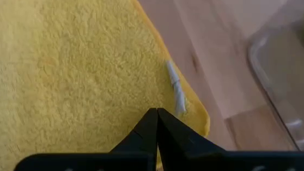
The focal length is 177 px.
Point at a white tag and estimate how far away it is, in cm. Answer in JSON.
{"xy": [176, 92], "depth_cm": 11.3}
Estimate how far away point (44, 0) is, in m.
0.125
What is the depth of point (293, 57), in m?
0.135
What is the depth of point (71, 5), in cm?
12.5
